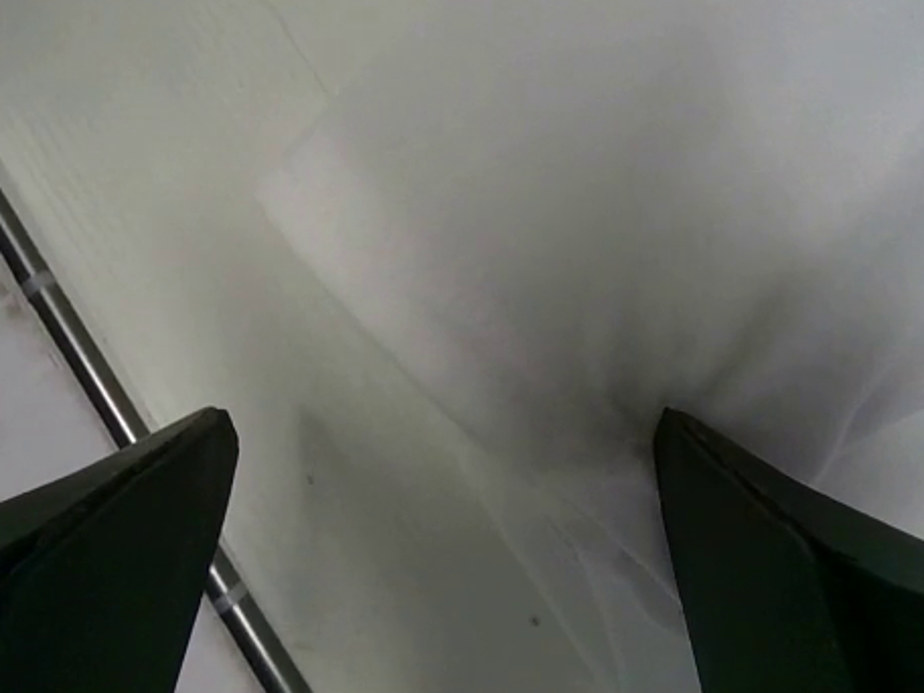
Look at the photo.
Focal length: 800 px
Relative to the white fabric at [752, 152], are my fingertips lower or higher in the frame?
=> Lower
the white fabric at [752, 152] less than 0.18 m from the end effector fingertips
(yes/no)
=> Yes
